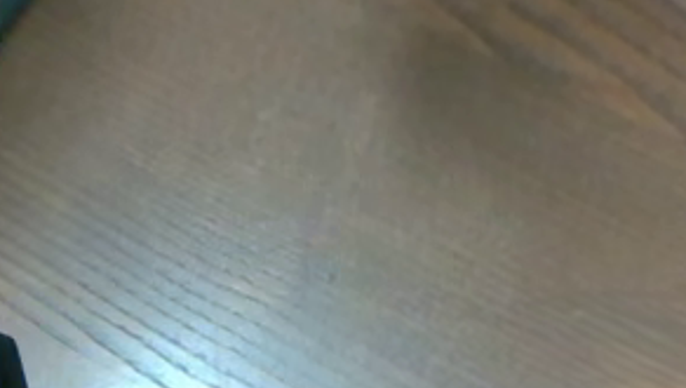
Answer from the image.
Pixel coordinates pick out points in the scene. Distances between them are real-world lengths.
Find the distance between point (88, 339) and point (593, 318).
20.5 centimeters
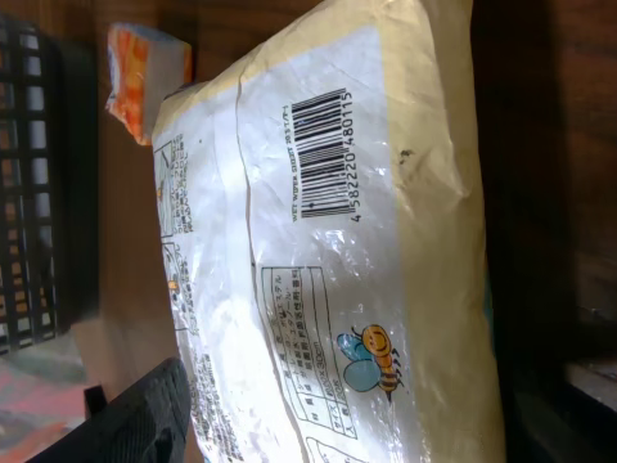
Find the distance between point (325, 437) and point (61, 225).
44.4 centimeters
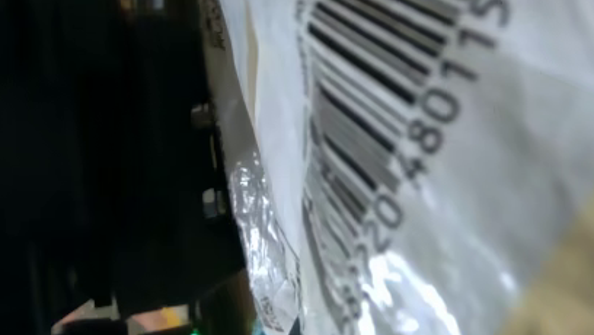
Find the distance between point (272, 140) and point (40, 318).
4.8 centimeters
